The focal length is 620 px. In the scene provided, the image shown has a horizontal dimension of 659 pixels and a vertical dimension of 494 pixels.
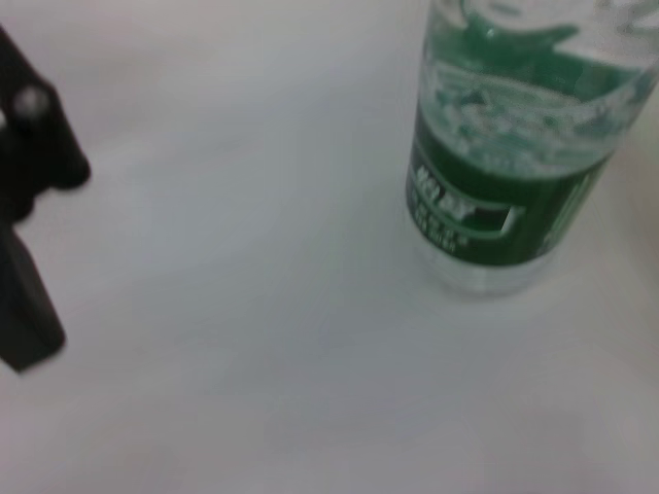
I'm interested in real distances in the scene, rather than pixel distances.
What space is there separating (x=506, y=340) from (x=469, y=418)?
0.03 meters

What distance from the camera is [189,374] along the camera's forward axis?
22.7cm

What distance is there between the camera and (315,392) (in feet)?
0.73

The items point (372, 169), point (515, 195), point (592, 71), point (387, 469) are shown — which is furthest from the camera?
point (372, 169)

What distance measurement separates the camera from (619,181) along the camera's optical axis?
0.26 meters

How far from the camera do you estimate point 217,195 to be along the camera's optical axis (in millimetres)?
261

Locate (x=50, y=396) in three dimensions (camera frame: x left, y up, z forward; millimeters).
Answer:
(102, -53, 225)

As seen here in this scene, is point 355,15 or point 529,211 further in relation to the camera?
point 355,15

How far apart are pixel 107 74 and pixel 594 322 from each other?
23.8 cm

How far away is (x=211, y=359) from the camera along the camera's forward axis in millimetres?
229

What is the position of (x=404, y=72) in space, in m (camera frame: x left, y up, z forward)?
(-0.031, 0.081, 0.289)

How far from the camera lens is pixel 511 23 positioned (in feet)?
0.45

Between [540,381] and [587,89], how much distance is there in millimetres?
114

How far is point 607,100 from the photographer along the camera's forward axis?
0.484ft

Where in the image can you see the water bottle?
(515,154)

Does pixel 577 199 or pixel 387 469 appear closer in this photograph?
pixel 577 199

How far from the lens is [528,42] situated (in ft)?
0.45

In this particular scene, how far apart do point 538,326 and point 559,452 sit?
44 millimetres
